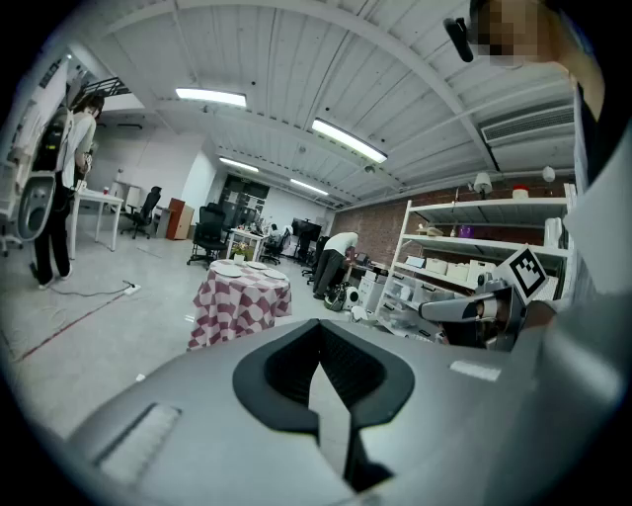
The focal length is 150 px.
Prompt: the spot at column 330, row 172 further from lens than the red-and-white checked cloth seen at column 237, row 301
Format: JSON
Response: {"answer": true}

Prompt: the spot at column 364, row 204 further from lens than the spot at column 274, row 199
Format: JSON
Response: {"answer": false}

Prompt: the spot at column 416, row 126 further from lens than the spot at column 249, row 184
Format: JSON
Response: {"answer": false}

